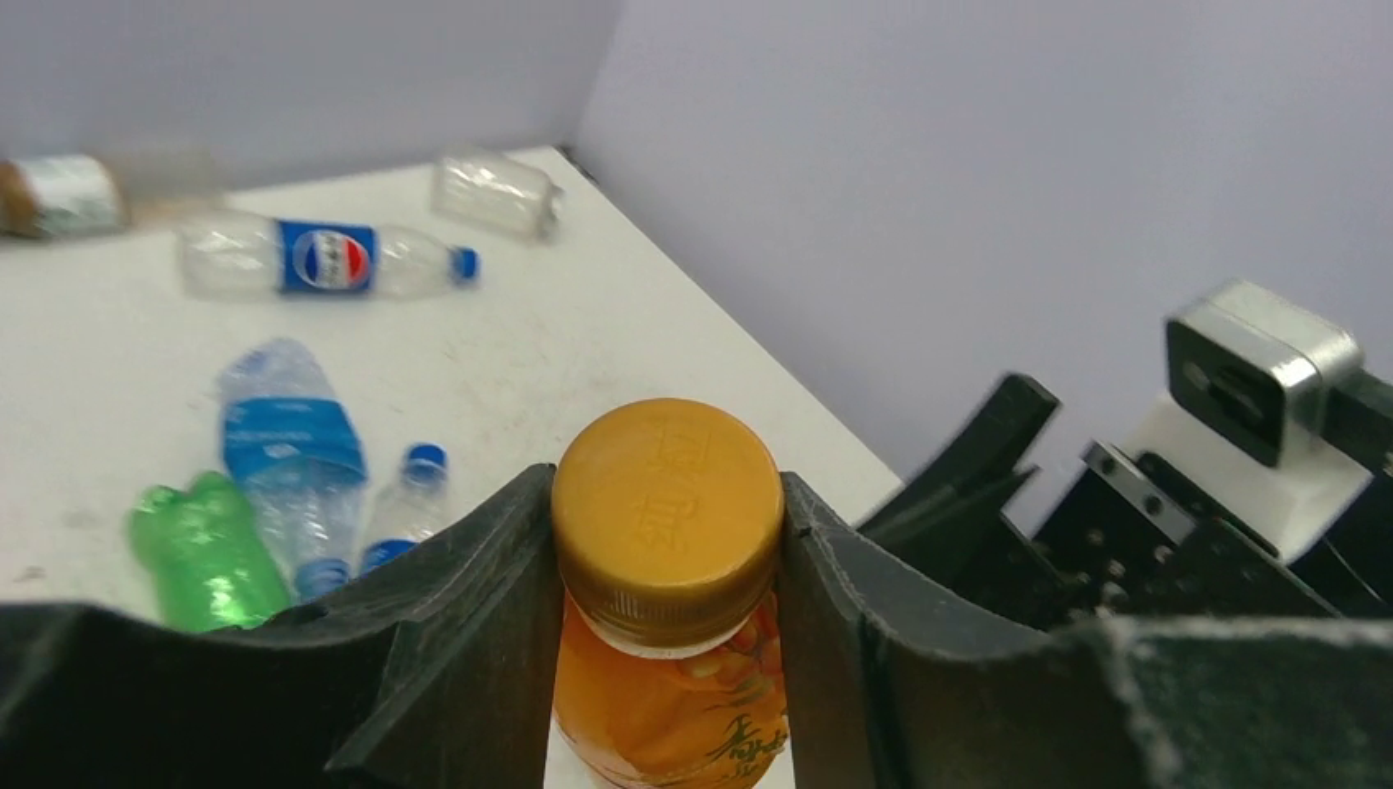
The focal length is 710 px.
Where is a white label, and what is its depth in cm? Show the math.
Position in the image: (74, 193)
Endpoints: (64, 156), (73, 235)
Span in pixels = √((73 − 64)² + (235 − 156)²) = 80 px
Physical span ≈ 5.6 cm
Distance from the camera = focal length × physical span ÷ span in pixels = 710 × 5.6 ÷ 80 = 49.7 cm
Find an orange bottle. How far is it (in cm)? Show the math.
Position in the image: (669, 492)
Endpoints: (569, 595), (771, 593)
Span in pixels = √((771 − 569)² + (595 − 593)²) = 202 px
Physical span ≈ 3.3 cm
Distance from the camera = focal length × physical span ÷ span in pixels = 710 × 3.3 ÷ 202 = 11.6 cm
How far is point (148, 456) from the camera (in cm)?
46.3
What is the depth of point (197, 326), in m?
0.54
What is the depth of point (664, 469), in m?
0.12
